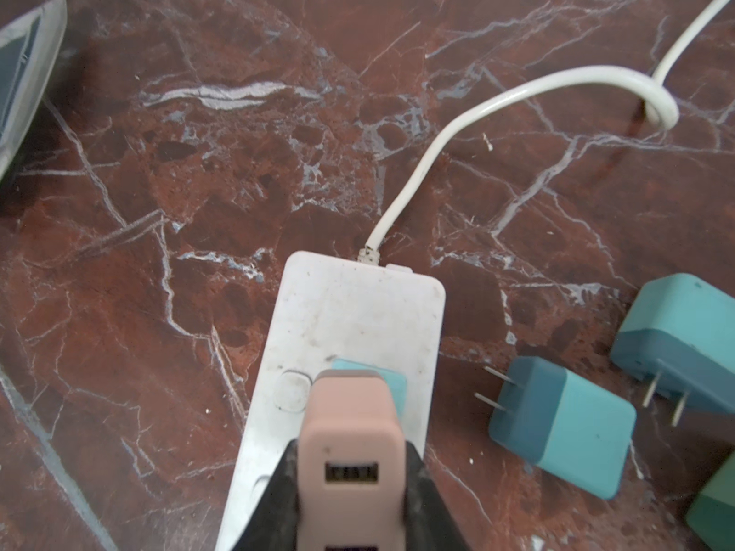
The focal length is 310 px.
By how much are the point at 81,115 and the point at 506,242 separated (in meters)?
0.296

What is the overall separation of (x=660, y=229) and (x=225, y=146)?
0.872 feet

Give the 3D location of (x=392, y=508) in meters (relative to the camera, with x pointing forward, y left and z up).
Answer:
(0.073, -0.006, -0.051)

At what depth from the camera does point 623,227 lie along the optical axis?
0.187 metres

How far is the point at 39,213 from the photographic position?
7.45 inches

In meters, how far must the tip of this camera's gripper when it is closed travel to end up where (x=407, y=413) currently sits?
0.034

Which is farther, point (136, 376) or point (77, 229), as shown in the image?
point (77, 229)

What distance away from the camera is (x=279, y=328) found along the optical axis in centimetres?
13.3

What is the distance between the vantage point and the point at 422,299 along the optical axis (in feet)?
0.439

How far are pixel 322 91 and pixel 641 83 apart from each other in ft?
0.582

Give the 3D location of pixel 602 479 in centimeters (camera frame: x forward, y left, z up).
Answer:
(13.4, -9.7, -7.8)

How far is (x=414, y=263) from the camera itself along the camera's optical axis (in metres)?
0.182

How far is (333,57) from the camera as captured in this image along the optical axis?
21.6 cm

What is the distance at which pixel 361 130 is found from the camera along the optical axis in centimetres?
20.3

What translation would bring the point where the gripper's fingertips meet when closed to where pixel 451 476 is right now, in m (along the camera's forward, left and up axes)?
(0.063, -0.047, -0.042)

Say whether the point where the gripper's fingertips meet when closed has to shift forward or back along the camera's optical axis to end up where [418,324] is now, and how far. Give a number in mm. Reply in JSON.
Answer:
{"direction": "forward", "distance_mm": 35}

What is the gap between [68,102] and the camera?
209 mm

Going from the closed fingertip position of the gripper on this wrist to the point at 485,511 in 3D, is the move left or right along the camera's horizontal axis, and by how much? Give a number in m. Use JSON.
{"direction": "right", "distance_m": 0.063}

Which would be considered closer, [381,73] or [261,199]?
[261,199]

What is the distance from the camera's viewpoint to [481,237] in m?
0.186

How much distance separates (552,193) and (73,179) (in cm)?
30.7

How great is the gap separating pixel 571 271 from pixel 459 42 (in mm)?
160

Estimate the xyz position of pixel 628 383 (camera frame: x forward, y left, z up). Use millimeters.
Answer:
(168, -133, -52)

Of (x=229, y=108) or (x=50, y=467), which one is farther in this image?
(x=229, y=108)

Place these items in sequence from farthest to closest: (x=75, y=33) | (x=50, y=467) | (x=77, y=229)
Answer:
1. (x=75, y=33)
2. (x=77, y=229)
3. (x=50, y=467)

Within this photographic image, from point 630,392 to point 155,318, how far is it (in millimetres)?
260

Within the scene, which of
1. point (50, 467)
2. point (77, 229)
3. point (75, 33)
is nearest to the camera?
point (50, 467)
